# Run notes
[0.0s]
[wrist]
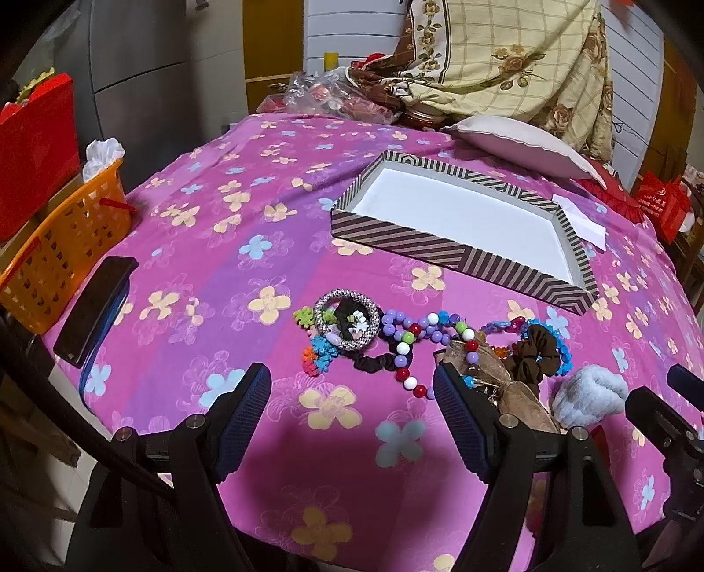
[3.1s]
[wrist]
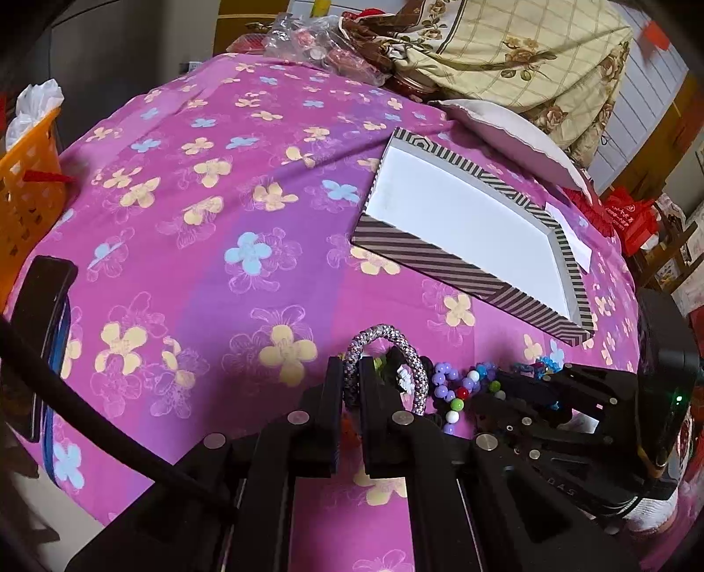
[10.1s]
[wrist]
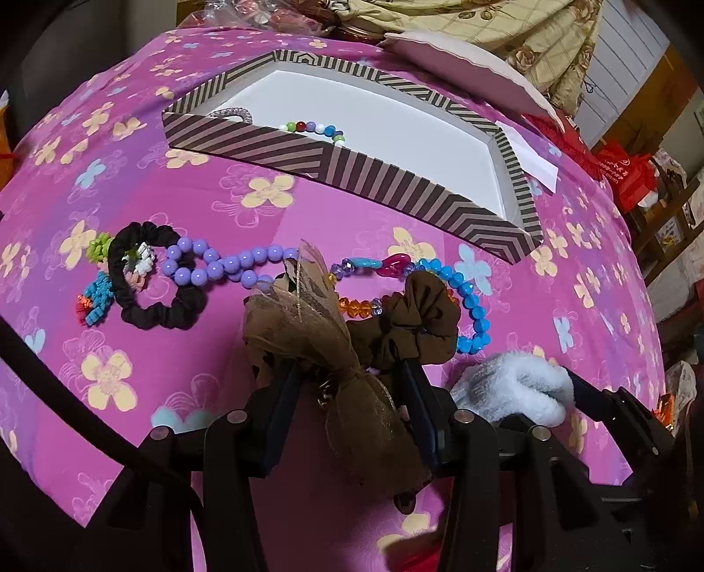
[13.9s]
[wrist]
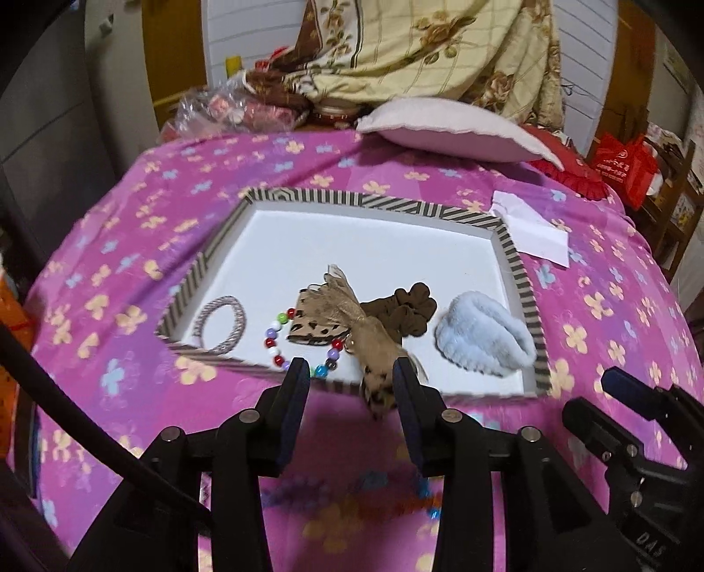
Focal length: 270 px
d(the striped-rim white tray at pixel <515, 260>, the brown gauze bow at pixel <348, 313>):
0.198 m
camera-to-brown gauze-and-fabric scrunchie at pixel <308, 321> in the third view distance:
0.109 m
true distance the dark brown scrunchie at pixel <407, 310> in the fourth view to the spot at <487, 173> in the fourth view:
0.392 m
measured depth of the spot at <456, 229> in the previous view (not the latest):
0.193 m
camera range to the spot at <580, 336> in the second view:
0.248 m
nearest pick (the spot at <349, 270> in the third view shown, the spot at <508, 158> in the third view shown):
The spot at <349, 270> in the third view shown
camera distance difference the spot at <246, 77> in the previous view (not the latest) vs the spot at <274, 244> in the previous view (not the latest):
0.076 m
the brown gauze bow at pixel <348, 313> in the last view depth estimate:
0.206 m
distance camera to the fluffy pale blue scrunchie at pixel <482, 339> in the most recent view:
0.193 m
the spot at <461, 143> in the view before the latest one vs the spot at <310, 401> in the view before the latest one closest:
The spot at <310, 401> in the view before the latest one
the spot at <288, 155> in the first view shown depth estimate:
0.486 m
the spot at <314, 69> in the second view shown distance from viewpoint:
0.521 m
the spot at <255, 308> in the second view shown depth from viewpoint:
0.184 m
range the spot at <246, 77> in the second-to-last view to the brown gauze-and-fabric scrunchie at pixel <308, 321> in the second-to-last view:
0.310 m
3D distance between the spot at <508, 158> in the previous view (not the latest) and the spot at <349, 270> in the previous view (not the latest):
0.260 m
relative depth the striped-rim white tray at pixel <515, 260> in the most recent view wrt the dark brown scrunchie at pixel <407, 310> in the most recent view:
0.037 m
